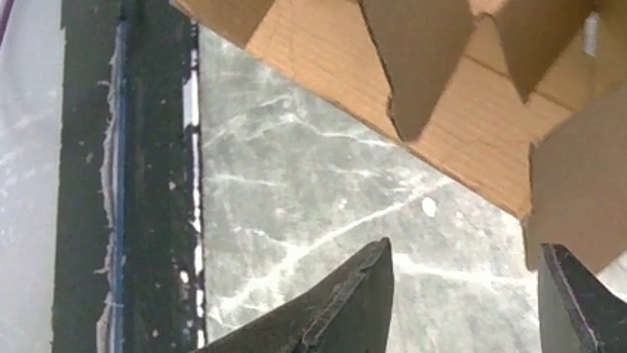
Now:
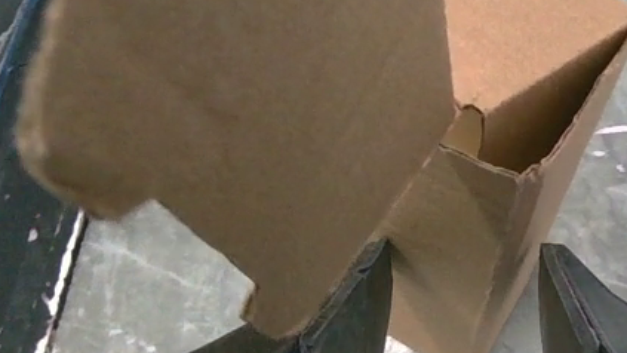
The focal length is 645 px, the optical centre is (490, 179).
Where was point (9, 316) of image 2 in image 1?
[174, 240]
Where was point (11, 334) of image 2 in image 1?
[178, 251]
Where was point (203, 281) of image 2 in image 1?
[281, 179]
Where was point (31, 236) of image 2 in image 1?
[171, 186]
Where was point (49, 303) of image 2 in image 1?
[194, 224]
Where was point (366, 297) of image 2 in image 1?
on the gripper
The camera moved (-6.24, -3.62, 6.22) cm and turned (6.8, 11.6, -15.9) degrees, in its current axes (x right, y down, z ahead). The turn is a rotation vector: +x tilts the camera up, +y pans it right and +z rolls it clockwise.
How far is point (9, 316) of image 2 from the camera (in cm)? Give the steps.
In image 1: (174, 240)
Lens distortion: too large to triangulate
Depth by eye ≈ 23.1 cm
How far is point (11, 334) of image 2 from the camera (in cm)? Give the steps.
In image 1: (178, 251)
Lens distortion: too large to triangulate
Depth by eye ≈ 22.8 cm
